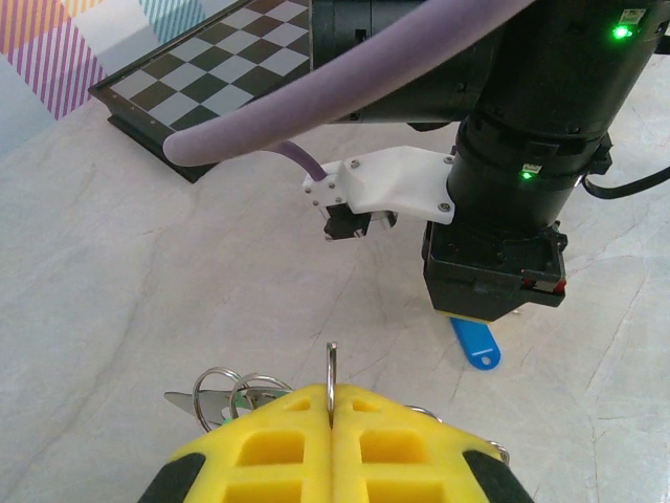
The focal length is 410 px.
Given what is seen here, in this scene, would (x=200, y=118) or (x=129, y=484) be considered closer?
(x=129, y=484)

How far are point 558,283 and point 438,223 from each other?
0.200ft

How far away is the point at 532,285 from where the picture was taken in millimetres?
194

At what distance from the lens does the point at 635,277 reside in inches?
11.40

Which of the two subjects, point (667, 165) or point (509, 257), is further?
point (667, 165)

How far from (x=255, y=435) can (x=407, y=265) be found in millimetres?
260

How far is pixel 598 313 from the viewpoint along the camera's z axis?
0.28 meters

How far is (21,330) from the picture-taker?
0.33 meters

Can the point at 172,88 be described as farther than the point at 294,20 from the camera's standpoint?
No

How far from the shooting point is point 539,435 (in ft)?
0.79

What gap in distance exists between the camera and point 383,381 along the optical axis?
272mm

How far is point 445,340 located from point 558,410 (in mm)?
78

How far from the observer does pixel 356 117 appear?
0.488 feet

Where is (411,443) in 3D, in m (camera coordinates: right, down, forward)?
(0.014, 0.033, 0.071)

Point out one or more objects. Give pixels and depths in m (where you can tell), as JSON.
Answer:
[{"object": "keyring", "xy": [331, 366]}, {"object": "blue key", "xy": [476, 344], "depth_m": 0.268}, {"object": "green key", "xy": [243, 398]}]

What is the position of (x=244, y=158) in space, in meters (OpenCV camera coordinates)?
(-0.086, -0.095, 0.416)

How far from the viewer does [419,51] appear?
67 mm

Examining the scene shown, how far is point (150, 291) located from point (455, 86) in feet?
0.95
